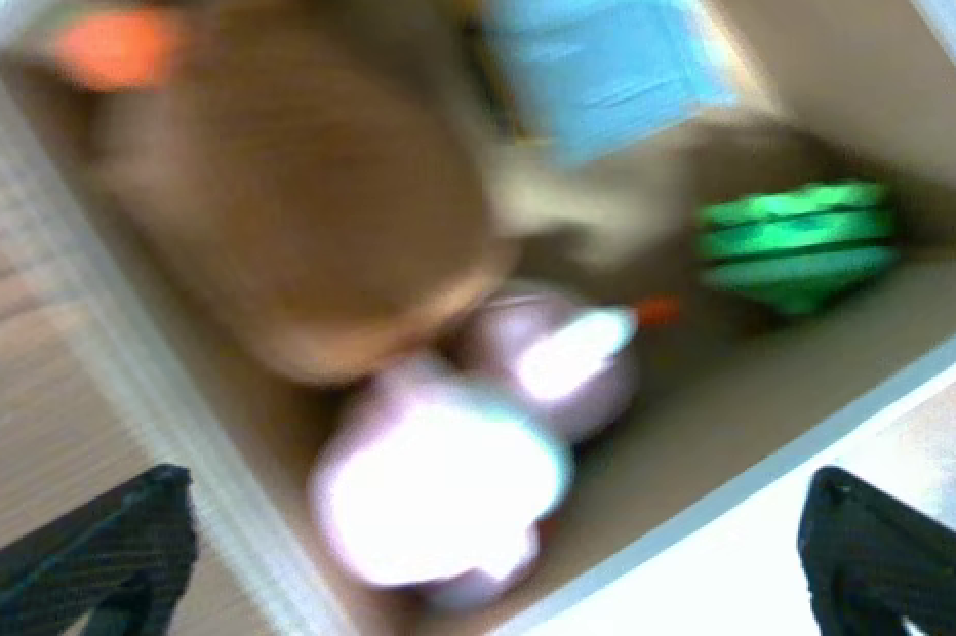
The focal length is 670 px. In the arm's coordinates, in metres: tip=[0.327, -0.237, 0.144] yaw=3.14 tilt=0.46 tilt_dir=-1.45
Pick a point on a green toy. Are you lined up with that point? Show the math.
Green toy: at (794, 247)
Going straight down, the gripper lands at: (499, 404)
Offset right in the image ≈ 0.091 m
Offset up in the image ≈ 0.040 m
Image right, in the arm's axes = (cos(yaw), sin(yaw)) = (cos(3.14), sin(3.14)) = (-1.000, 0.002)
Image up, in the arm's axes = (-sin(yaw), cos(yaw)) = (-0.002, -1.000)
Move = offset right * image right + offset up * image up = 0.091 * (-1.000, 0.002) + 0.040 * (-0.002, -1.000) = (-0.091, -0.040) m
New position = tip + move = (0.327, -0.237) + (-0.091, -0.040) = (0.236, -0.277) m
Distance to move = sqrt((-0.091)^2 + (-0.040)^2) = 0.099 m
Lined up (within 0.02 m)? 0.099 >= 0.02, so no
